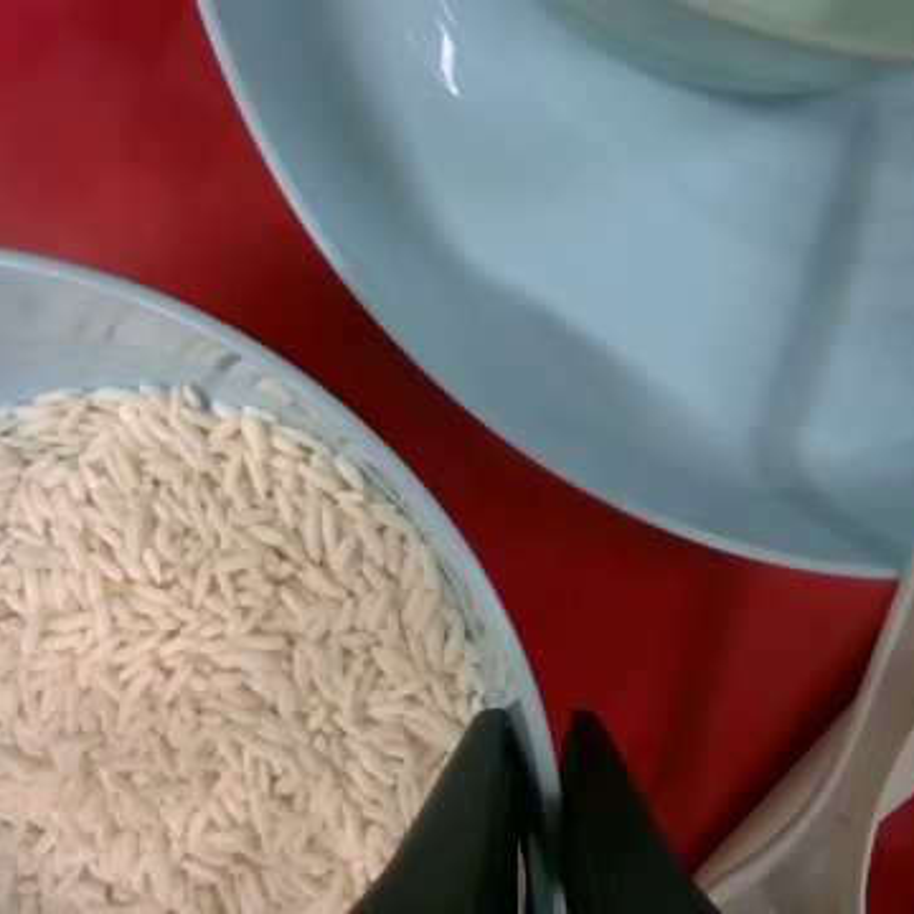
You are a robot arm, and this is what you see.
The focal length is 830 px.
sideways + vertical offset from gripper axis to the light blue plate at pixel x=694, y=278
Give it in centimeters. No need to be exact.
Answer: Move 2 centimeters to the right and 5 centimeters up.
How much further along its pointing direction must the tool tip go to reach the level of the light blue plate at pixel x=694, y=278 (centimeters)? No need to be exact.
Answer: I'd say 4 centimeters.
